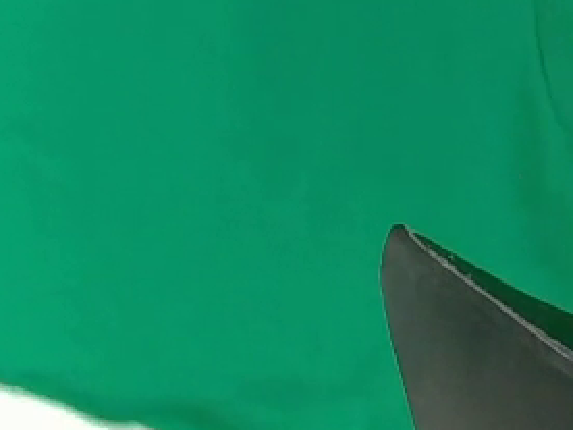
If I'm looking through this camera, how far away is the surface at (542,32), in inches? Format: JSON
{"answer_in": 12.1}

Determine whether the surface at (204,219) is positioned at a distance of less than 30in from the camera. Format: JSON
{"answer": true}

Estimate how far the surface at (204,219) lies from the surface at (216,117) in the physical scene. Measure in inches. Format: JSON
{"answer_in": 1.9}

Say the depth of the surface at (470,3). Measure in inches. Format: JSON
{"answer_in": 12.4}

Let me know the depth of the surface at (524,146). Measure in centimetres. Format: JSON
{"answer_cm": 31.4}

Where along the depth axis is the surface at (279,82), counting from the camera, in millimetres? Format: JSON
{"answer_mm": 352}

